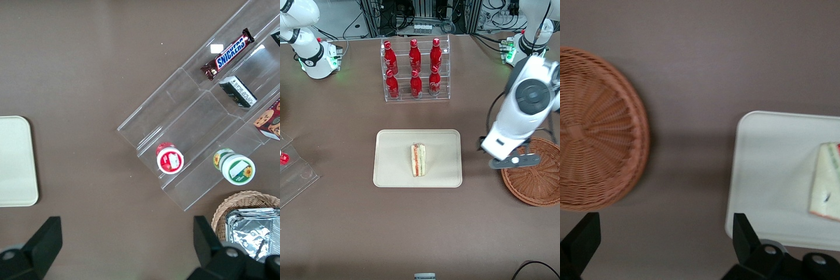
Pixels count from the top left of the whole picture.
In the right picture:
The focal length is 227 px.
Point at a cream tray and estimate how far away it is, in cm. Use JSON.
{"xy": [772, 176], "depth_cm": 44.1}
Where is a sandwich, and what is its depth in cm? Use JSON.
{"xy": [839, 185], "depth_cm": 39.0}
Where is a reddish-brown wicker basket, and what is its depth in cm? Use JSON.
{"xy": [567, 128], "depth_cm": 43.8}
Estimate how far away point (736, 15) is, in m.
0.391
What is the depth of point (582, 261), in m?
0.122
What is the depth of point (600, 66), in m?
0.367
